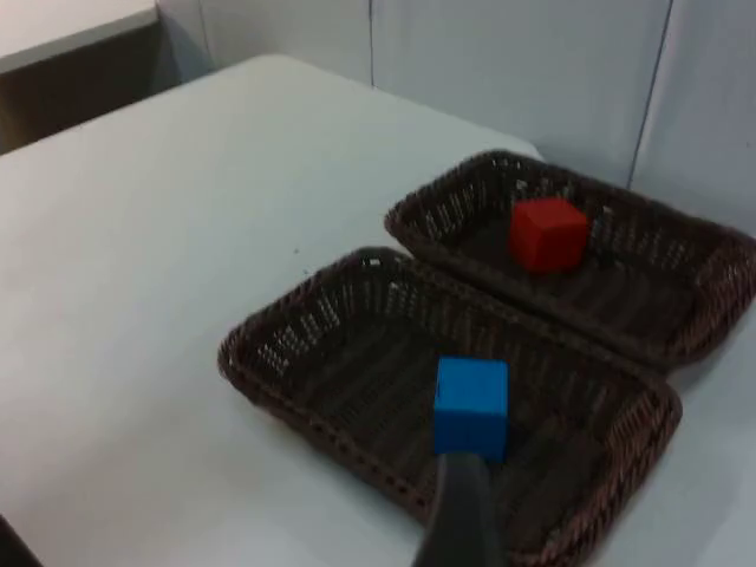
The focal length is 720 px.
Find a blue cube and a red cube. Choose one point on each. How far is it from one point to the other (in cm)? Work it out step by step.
Blue cube: pixel (470, 402), depth ~ 48.2 cm
Red cube: pixel (547, 229), depth ~ 62.4 cm
Offset across the image ~ 15.6 cm
Depth offset = 62.4 - 48.2 = 14.2 cm
Distance = sqrt(offset across the image**2 + depth offset**2) = sqrt(15.6**2 + 14.2**2) = 21.1 cm
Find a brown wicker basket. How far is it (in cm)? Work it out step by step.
Pixel: (663, 286)
Edge pixels: (411, 194), (739, 315)
Span in the image = sqrt((739 - 411)**2 + (315 - 194)**2) = 350 px
Physical span ~ 29.1 cm
Distance from the camera = focal length * physical span / span in the image = 720 * 29.1 / 350 = 59.9 cm
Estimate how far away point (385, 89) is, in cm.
101.8
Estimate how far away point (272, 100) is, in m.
1.007
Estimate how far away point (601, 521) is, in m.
0.407
